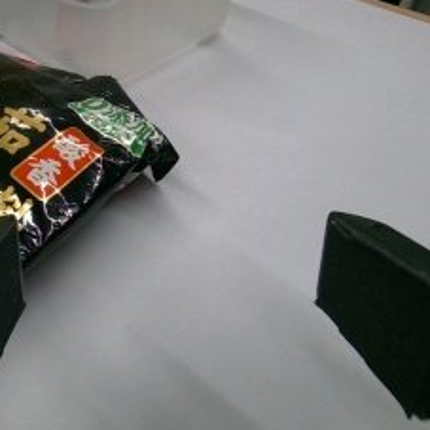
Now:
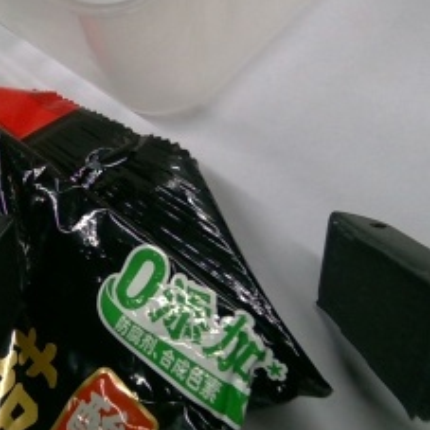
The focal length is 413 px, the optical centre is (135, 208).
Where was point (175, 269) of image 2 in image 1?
[114, 104]
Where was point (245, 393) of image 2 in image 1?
[143, 145]
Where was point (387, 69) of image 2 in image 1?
[216, 84]
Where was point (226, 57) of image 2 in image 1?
[136, 58]
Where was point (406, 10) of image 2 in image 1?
[227, 63]
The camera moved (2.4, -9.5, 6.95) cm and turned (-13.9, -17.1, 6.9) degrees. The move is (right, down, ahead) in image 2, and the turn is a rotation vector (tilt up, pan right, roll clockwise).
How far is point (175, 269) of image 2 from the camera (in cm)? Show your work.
Match in image 1: (114, 104)
Lens distortion: small
Corrected for the turn = (114, 104) rotated by (13.9, 17.1, -6.9) degrees = (223, -21)
Disparity in y = -21 - 269 = -290 px
Pixels from centre = -21 - 208 = -229 px
Depth = (focal length * move down - pixels from centre * move ahead) / disparity = (413 * (-9.5) - (-229) * 6.95) / (-290) = (-3923.5 - (-1591.55)) / (-290) = -2331.95 / (-290) = 8.0 cm
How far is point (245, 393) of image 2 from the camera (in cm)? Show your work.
Match in image 1: (143, 145)
Lens distortion: small
Corrected for the turn = (143, 145) rotated by (13.9, 17.1, -6.9) degrees = (261, 21)
Disparity in y = 21 - 393 = -372 px
Pixels from centre = 21 - 208 = -187 px
Depth = (focal length * move down - pixels from centre * move ahead) / disparity = (413 * (-9.5) - (-187) * 6.95) / (-372) = (-3923.5 - (-1299.65)) / (-372) = -2623.85 / (-372) = 7.1 cm
